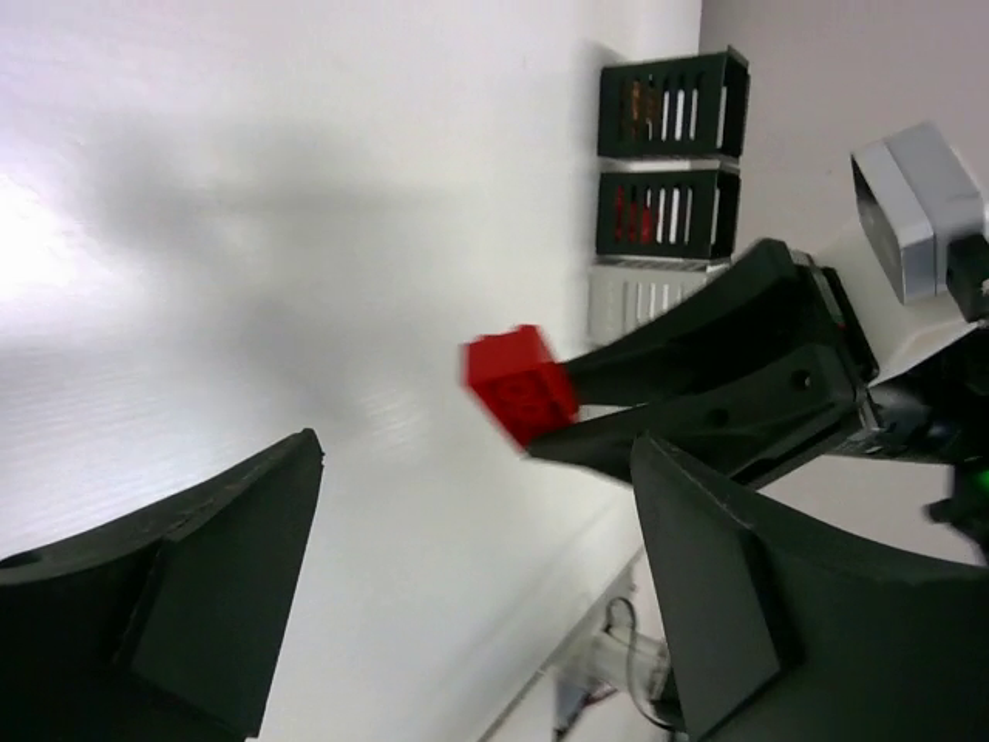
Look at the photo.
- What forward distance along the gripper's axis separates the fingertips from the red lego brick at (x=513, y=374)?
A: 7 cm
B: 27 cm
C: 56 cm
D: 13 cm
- A
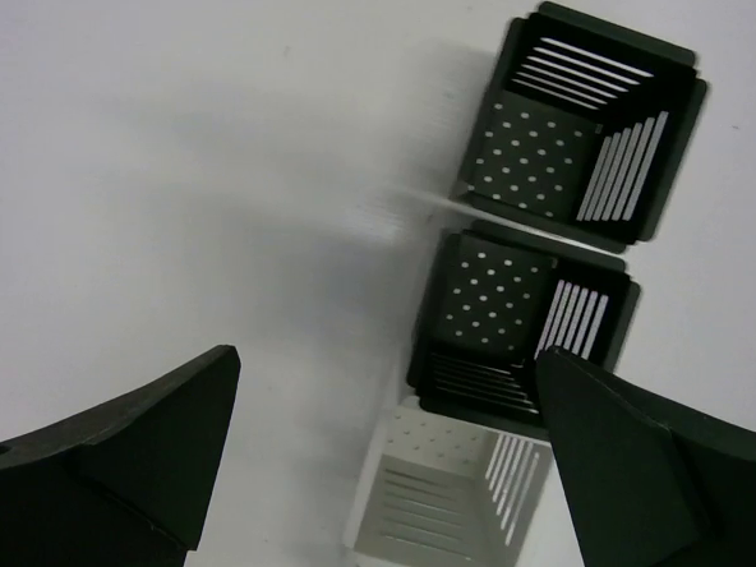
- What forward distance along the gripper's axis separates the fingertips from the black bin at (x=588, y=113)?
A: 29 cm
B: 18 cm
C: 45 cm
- B
